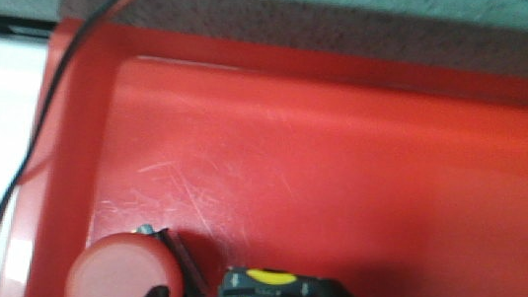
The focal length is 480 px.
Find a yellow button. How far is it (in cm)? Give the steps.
Pixel: (270, 278)
Endpoints: (248, 275), (295, 280)
Size in the image = sqrt((295 - 248)**2 + (280 - 275)**2) = 47 px
Physical size ~ 1.1 cm
Depth = focal length * physical size / size in the image = 480 * 1.1 / 47 = 11.2 cm
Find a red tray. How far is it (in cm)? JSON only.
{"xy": [290, 160], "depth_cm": 23.9}
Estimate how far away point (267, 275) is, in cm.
10.8
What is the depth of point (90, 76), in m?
0.228
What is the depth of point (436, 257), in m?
0.232
